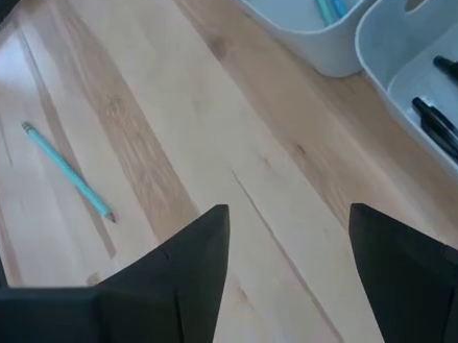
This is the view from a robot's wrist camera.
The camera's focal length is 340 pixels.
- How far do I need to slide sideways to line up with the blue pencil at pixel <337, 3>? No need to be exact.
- 2 in to the right
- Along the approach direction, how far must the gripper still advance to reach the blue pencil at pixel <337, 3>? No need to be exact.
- 7 in
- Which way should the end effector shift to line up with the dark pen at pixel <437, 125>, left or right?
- right
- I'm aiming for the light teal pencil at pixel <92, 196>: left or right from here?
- left
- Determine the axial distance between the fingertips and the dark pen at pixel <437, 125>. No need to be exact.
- 4 in
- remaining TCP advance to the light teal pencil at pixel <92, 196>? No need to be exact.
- 7 in
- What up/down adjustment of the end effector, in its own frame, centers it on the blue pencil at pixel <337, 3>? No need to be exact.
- 3 in up
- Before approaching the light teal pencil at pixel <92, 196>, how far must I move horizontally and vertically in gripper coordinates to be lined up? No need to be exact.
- 7 in to the left, 4 in down
